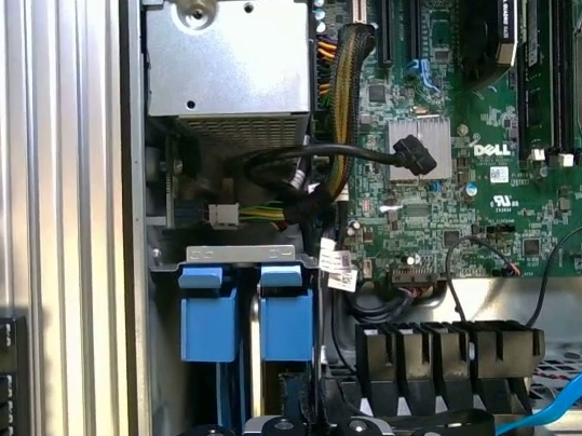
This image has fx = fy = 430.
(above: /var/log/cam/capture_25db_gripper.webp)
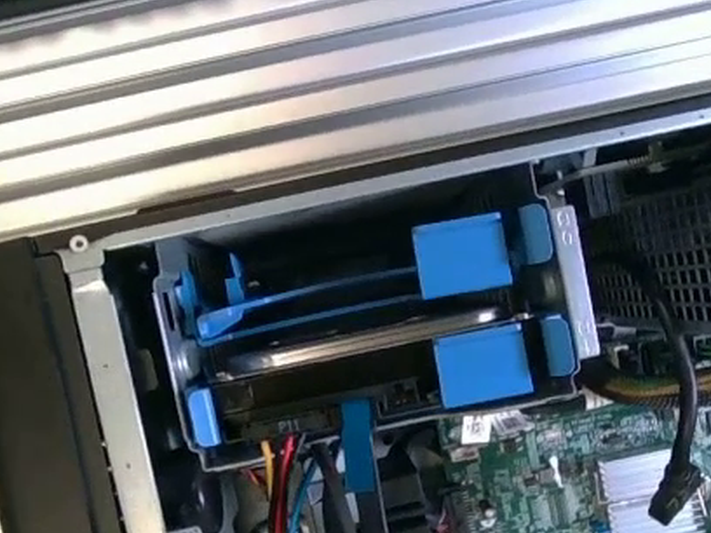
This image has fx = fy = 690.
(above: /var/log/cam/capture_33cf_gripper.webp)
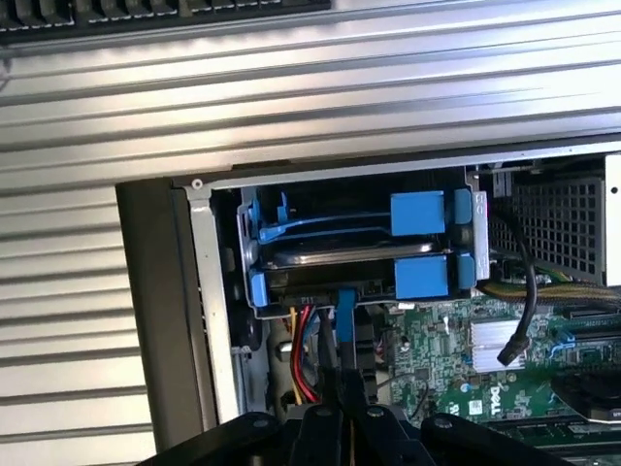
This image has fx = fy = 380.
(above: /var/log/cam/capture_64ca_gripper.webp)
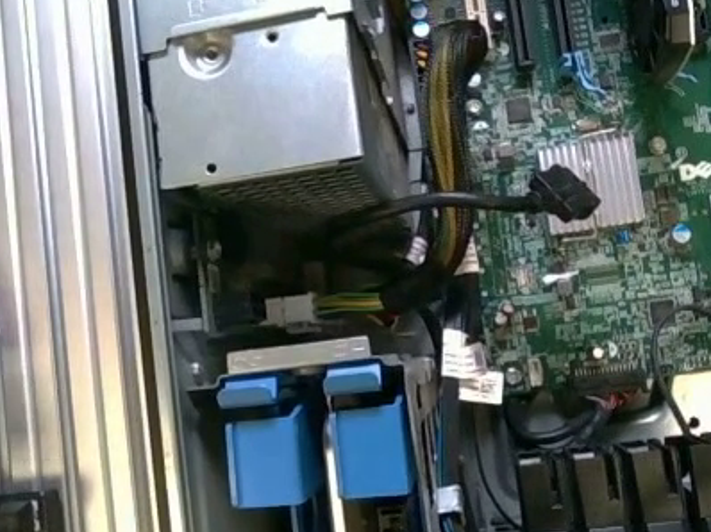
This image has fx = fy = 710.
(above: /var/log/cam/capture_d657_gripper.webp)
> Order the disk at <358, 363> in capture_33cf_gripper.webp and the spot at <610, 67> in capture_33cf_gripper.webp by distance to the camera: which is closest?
The disk at <358, 363> in capture_33cf_gripper.webp.
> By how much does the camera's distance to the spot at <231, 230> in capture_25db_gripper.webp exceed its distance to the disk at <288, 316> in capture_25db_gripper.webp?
6.6 cm.
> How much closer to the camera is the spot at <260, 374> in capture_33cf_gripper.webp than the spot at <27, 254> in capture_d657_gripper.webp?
21.4 cm.
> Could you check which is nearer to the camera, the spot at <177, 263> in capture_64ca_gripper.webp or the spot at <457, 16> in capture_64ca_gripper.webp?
The spot at <177, 263> in capture_64ca_gripper.webp.
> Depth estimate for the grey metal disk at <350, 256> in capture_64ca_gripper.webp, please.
19.9 cm.
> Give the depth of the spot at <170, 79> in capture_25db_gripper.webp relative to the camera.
16.4 cm.
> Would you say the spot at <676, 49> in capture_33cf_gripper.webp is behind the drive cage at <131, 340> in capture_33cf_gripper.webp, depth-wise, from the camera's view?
Yes.
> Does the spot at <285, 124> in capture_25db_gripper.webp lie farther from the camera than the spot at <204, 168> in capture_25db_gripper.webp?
No.
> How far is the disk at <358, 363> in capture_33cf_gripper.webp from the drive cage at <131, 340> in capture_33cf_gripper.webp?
6.6 cm.
